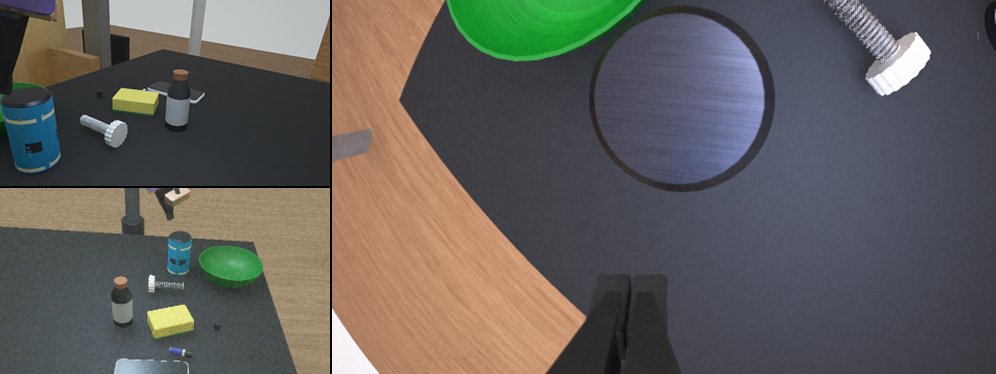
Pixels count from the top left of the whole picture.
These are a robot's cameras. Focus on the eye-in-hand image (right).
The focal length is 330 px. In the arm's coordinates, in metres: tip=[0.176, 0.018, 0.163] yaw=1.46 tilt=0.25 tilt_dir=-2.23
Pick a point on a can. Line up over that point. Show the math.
Can: pixel (682, 99)
Where the gripper would land: (696, 175)
Gap right in the picture ≈ 0.010 m (measured in the arm's xy plane; from this camera angle, the point appears left of the landing spot)
Gap up in the picture ≈ 0.054 m
Picture right, in the arm's axes = (cos(yaw), sin(yaw)) = (cos(1.46), sin(1.46)) = (0.111, 0.994)
Picture up, in the arm's axes = (-sin(yaw), cos(yaw)) = (-0.994, 0.111)
Move = gap right × picture right + gap up × picture up = 0.010 × (0.111, 0.994) + 0.054 × (-0.994, 0.111) = (-0.053, 0.016) m
Goal = tip + move = (0.176, 0.018) + (-0.053, 0.016) = (0.123, 0.034) m
Length of the move = √((-0.053)² + 0.016²) = 0.055 m
Lined up before the move (within 0.02 m)? 0.055 ≥ 0.02, so no
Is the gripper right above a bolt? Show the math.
Bolt: pixel (883, 48)
Where the gripper would land: (696, 175)
Gap right in the picture ≈ 0.121 m
Gap up in the picture ≈ 0.093 m
Picture right, in the arm's axes = (cos(yaw), sin(yaw)) = (cos(1.46), sin(1.46)) = (0.111, 0.994)
Picture up, in the arm's axes = (-sin(yaw), cos(yaw)) = (-0.994, 0.111)
Move = gap right × picture right + gap up × picture up = 0.121 × (0.111, 0.994) + 0.093 × (-0.994, 0.111) = (-0.079, 0.131) m
Goal = tip + move = (0.176, 0.018) + (-0.079, 0.131) = (0.097, 0.149) m
Length of the move = √((-0.079)² + 0.131²) = 0.153 m
Lined up (within 0.02 m)? 0.153 ≥ 0.02, so no
